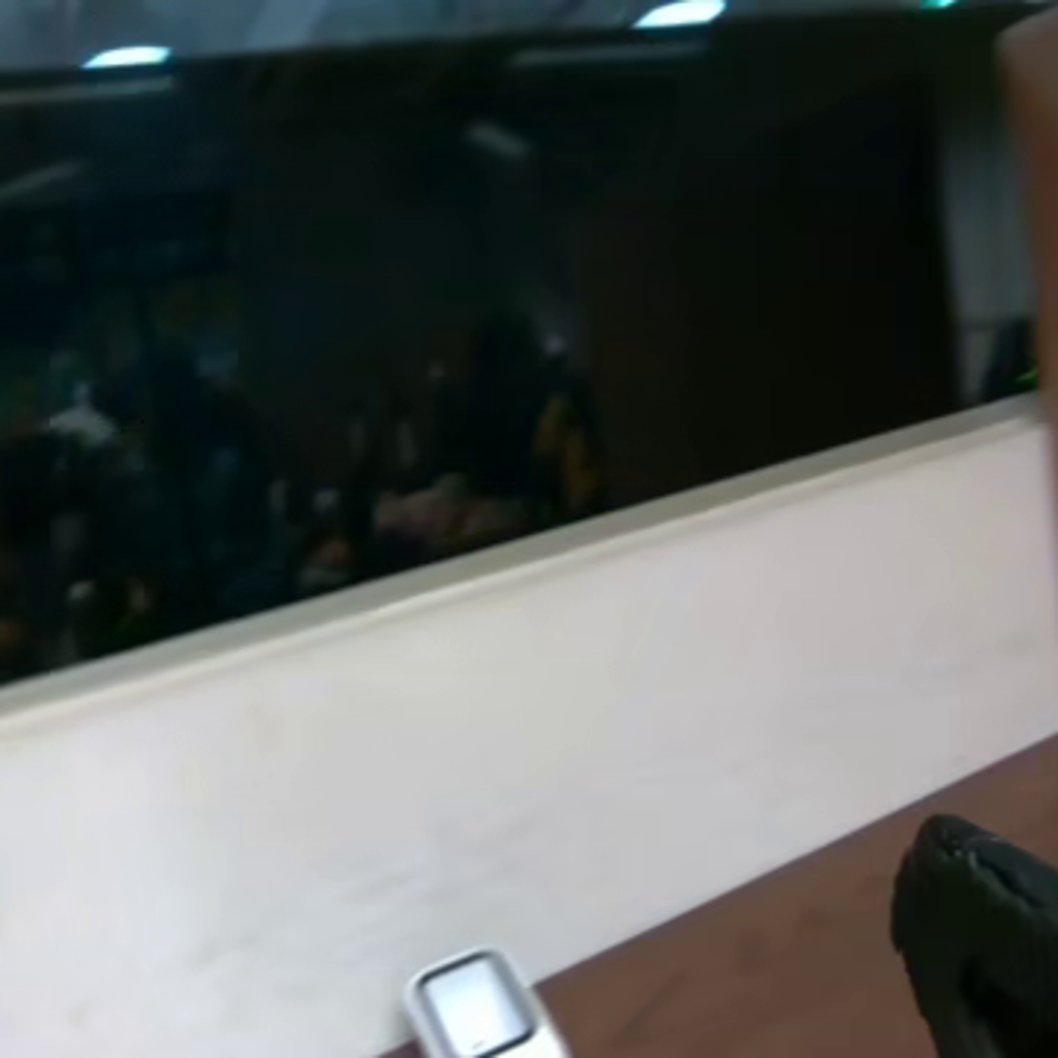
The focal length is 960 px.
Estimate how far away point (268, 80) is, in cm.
76.3
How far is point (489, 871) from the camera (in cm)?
80.9
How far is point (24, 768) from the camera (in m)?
0.664
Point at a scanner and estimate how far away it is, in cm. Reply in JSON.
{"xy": [480, 1009], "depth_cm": 70.1}
